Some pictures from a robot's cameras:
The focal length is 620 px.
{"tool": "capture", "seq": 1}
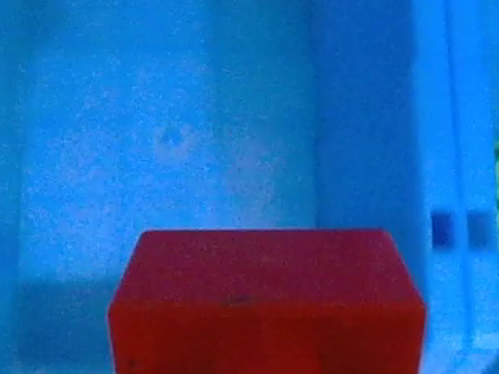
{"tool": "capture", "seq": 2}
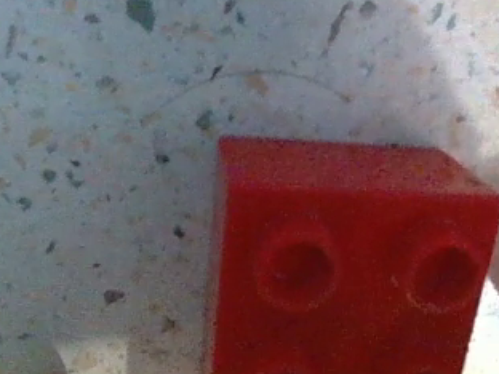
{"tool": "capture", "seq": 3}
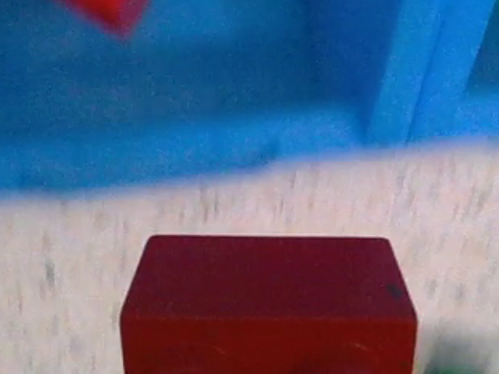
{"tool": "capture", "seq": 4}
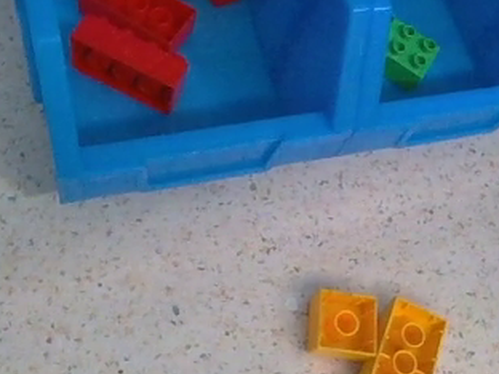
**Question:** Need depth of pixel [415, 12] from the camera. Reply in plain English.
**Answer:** The range from the camera to pixel [415, 12] is 17.5 inches.

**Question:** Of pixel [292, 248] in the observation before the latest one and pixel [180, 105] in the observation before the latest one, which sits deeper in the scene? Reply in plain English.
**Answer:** Seen from the camera, of pixel [292, 248] in the observation before the latest one and pixel [180, 105] in the observation before the latest one the further one is pixel [180, 105] in the observation before the latest one.

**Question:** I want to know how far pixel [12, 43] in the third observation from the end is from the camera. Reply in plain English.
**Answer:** The estimated depth of pixel [12, 43] in the third observation from the end from the camera is 3.0 inches.

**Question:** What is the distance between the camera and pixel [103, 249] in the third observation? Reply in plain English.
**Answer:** The camera's distance to pixel [103, 249] in the third observation comes out to 9.2 inches.

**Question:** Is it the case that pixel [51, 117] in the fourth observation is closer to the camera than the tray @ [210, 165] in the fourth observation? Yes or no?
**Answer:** yes

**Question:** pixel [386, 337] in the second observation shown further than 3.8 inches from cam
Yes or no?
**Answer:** no

